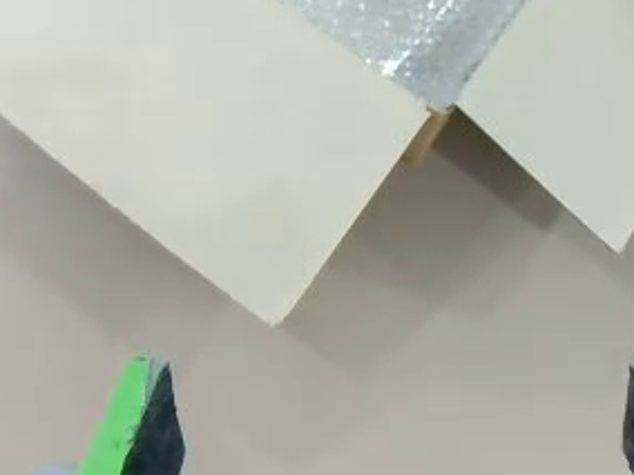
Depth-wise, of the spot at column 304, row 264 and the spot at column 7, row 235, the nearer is the spot at column 304, row 264.
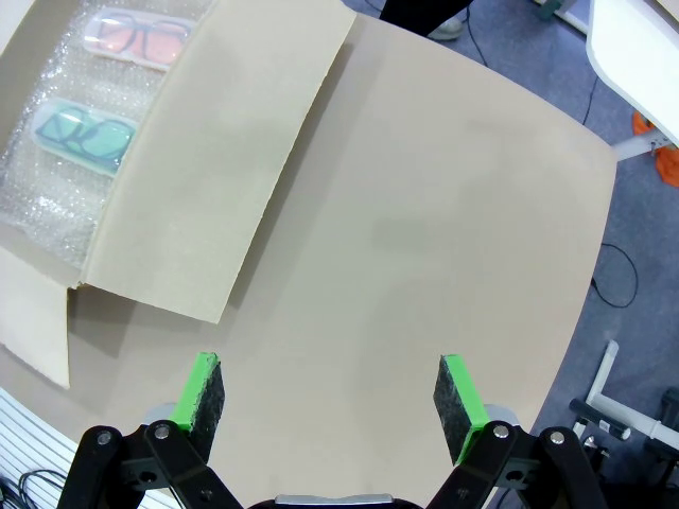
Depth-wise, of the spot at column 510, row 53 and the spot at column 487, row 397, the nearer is the spot at column 487, row 397.
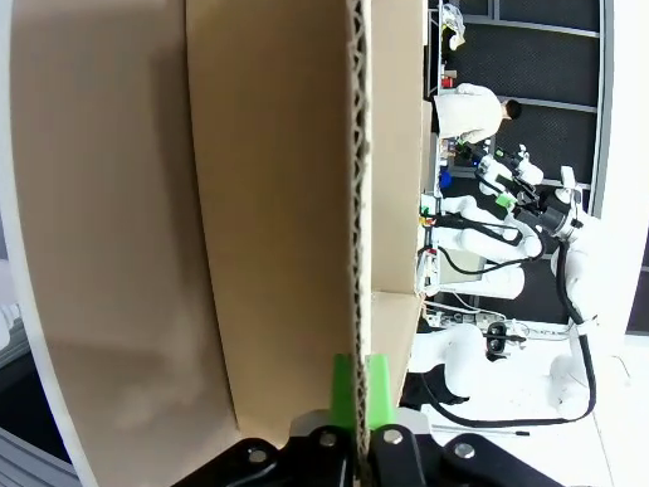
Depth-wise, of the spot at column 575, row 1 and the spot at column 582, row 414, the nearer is the spot at column 582, row 414.
